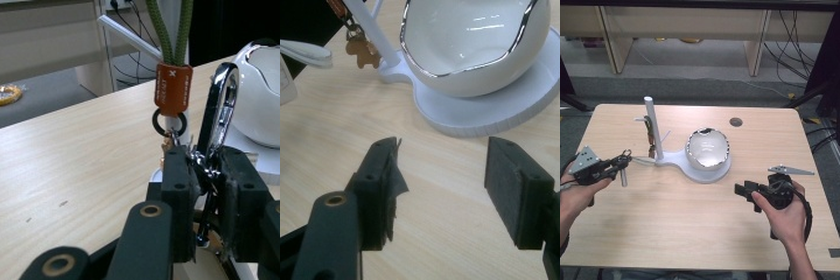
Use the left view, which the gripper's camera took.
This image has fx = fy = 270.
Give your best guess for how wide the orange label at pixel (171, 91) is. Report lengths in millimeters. My estimate is 24 mm.
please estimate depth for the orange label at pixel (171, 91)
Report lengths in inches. Estimated at 7.3 in.
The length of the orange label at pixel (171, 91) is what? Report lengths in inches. Somewhere around 1.4 in.
